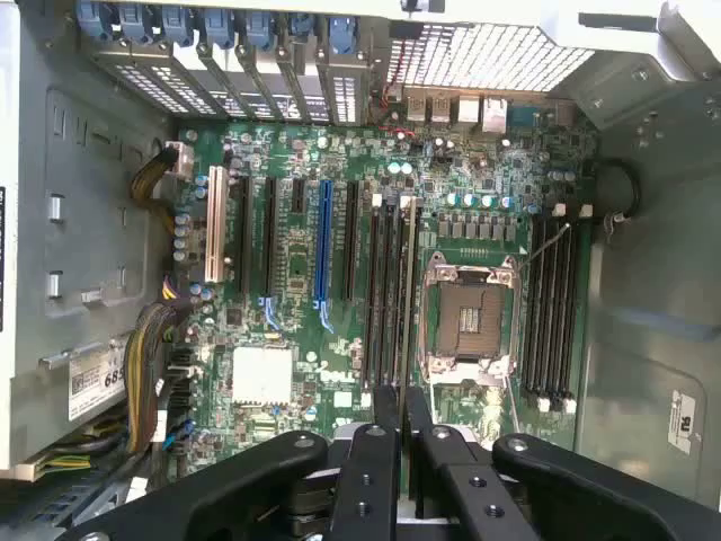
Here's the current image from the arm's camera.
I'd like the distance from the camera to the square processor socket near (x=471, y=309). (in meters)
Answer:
Looks like 0.342 meters.
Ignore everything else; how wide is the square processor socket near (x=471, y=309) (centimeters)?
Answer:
Around 4.8 centimeters across.
